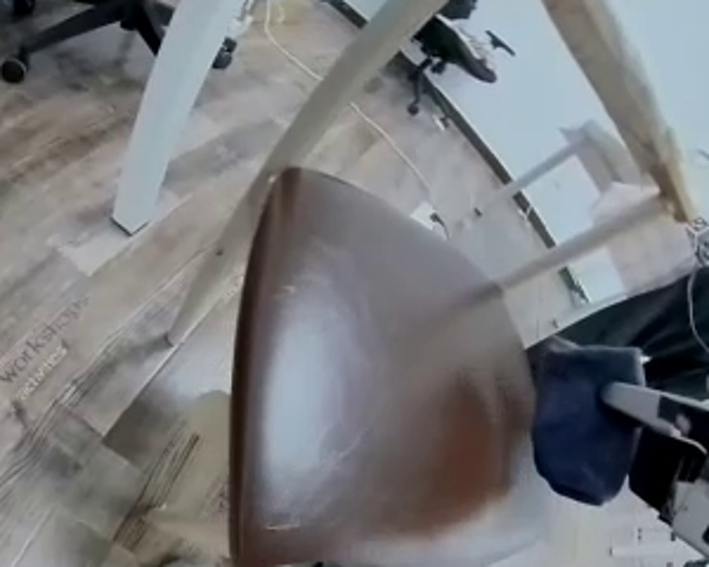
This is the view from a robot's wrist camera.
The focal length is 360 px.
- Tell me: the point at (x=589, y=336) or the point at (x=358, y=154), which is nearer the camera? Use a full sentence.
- Out of the point at (x=589, y=336) and the point at (x=358, y=154), closest to the camera is the point at (x=589, y=336).
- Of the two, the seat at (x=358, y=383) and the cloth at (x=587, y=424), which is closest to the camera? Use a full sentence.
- Looking at the seat at (x=358, y=383) and the cloth at (x=587, y=424), the camera sits closer to the seat.
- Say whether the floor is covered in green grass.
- No, the floor has a wood-look surface.
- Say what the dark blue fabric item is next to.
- The dark blue fabric item is next to the brown chair seat.
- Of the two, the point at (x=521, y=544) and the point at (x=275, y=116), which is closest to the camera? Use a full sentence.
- Measured from the camera, the closer of the point at (x=521, y=544) and the point at (x=275, y=116) is the point at (x=521, y=544).
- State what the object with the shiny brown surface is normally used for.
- Sitting on
